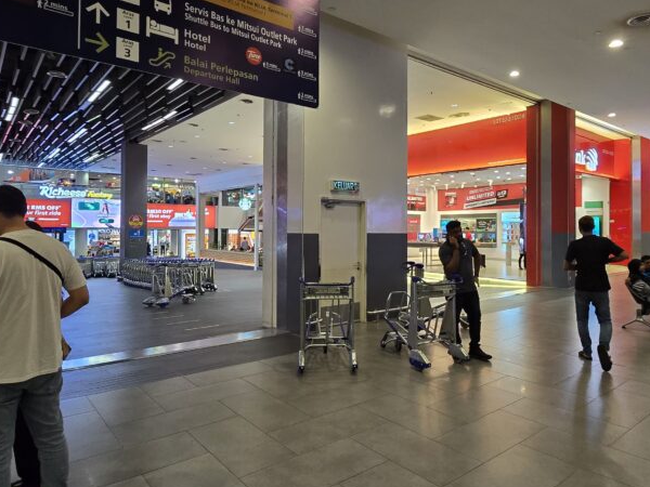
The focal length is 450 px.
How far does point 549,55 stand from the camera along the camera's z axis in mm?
7597

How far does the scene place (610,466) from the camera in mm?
2736

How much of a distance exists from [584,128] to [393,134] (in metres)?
10.0

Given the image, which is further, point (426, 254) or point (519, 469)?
point (426, 254)

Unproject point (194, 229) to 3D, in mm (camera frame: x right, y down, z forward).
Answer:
(-7515, -860, 26728)

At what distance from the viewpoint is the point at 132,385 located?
14.6 ft

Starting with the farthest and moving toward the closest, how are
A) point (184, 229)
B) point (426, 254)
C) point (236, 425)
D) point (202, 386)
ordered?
point (184, 229), point (426, 254), point (202, 386), point (236, 425)

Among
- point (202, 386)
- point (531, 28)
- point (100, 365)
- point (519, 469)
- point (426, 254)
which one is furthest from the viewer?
point (426, 254)

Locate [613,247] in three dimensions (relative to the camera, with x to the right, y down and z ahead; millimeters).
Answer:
(3097, 33, 4669)

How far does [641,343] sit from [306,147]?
5.27m

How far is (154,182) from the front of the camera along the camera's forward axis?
2833cm

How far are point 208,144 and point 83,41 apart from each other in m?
13.1

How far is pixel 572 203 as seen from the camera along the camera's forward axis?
11.2 metres

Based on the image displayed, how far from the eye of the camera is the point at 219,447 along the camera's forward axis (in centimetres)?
314

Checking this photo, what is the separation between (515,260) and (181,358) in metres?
18.1

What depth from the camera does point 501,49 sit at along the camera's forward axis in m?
7.39

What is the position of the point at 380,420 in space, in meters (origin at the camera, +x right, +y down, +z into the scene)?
(0.44, 1.35, 3.51)

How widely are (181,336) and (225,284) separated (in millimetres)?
7443

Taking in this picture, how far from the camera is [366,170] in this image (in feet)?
23.8

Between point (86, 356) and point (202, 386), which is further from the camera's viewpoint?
point (86, 356)

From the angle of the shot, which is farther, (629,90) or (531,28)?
(629,90)

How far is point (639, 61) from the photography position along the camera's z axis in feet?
25.4

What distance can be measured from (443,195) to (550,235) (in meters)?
11.6
